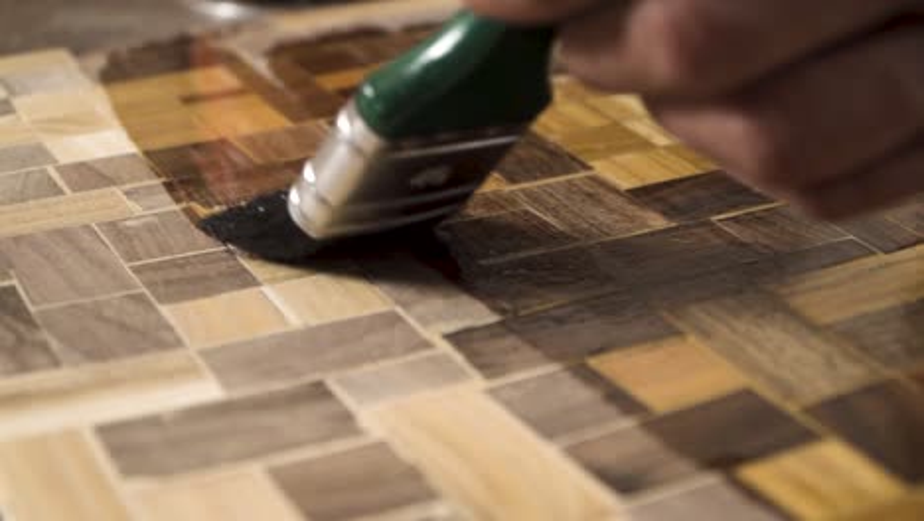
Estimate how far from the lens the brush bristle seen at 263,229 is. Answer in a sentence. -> In camera coordinates, the brush bristle seen at 263,229 has a depth of 46.8 cm.
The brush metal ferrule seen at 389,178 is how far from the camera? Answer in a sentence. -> Seen from the camera, the brush metal ferrule seen at 389,178 lies at a depth of 44.1 cm.
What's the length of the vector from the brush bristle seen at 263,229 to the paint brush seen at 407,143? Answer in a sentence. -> The segment joining the brush bristle seen at 263,229 and the paint brush seen at 407,143 has a length of 4.9 cm.
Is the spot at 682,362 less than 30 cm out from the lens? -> Nope
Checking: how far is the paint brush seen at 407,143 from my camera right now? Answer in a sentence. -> The scene depth at the paint brush seen at 407,143 is 43.4 cm.
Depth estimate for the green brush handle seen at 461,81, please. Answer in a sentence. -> The range from the camera to the green brush handle seen at 461,81 is 43.0 cm.
